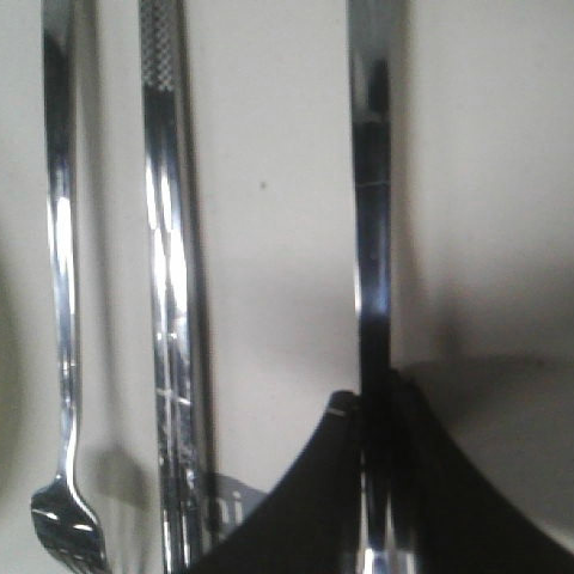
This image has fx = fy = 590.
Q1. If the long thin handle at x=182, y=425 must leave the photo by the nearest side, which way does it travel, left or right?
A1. Left

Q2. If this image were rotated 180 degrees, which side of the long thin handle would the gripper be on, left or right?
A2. Left

